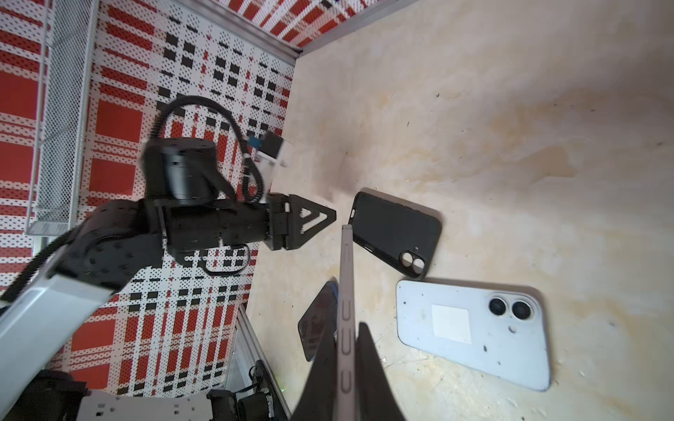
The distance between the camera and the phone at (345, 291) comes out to 9.7 centimetres.
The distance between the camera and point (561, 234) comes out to 19.2 centimetres.
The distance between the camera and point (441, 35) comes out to 30.1 centimetres.
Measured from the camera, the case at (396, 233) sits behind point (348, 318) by 22.7 centimetres.
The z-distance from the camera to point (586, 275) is 17.8 centimetres.
